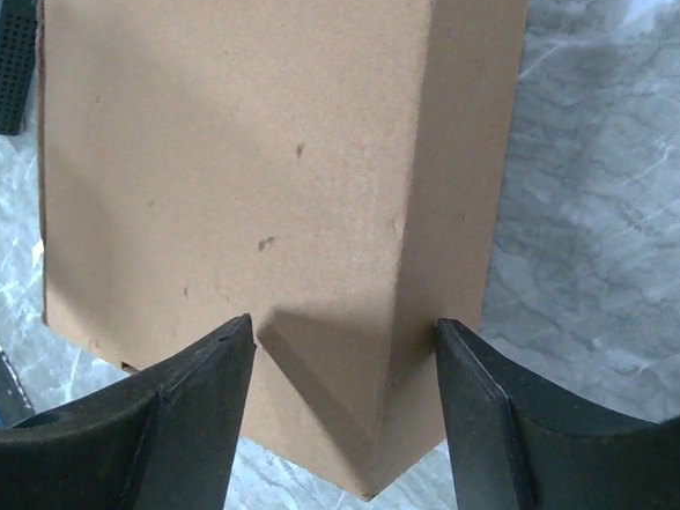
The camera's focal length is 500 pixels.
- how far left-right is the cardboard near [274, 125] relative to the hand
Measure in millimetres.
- 20 millimetres left
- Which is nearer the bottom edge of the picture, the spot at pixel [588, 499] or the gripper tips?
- the spot at pixel [588, 499]
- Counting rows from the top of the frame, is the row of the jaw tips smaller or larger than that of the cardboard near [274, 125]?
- larger
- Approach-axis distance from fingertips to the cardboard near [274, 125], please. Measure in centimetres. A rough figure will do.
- 4 centimetres
